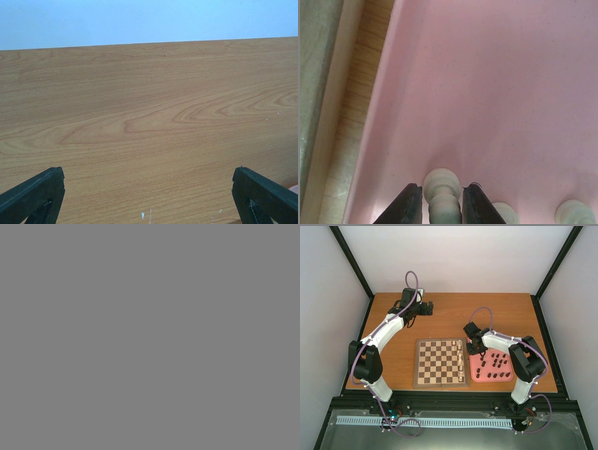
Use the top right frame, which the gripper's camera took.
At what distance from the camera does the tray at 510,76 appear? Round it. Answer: 10 centimeters
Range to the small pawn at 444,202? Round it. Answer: 8 centimeters
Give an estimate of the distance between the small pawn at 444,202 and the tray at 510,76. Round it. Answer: 5 centimeters
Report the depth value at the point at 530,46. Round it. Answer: 10 centimeters
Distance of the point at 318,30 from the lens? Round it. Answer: 7 centimeters
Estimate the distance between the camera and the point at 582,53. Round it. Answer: 10 centimeters
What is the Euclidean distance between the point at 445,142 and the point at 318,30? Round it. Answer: 6 centimeters
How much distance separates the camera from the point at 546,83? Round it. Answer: 10 centimeters
